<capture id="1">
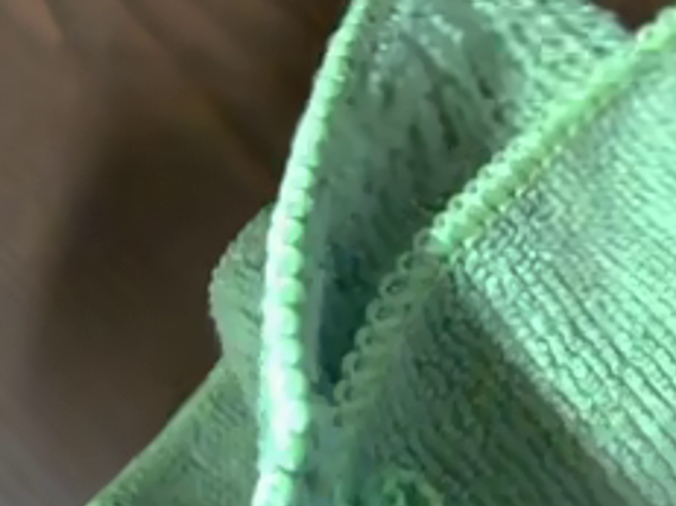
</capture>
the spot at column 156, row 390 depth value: 0.20 m
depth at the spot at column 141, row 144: 0.23 m
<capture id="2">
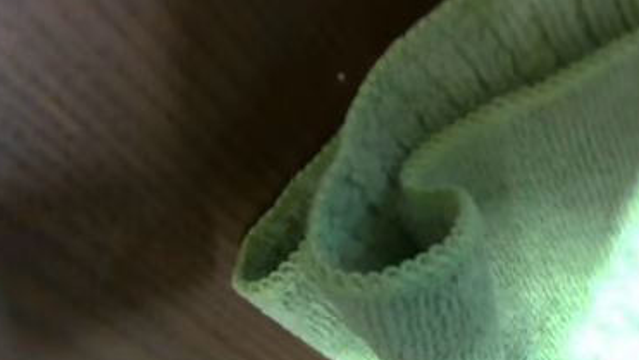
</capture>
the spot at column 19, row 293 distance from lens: 0.11 m
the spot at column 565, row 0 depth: 0.10 m
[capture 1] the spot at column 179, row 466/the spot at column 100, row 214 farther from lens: the spot at column 100, row 214
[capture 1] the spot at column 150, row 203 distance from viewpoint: 0.22 m
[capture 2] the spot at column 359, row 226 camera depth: 0.10 m
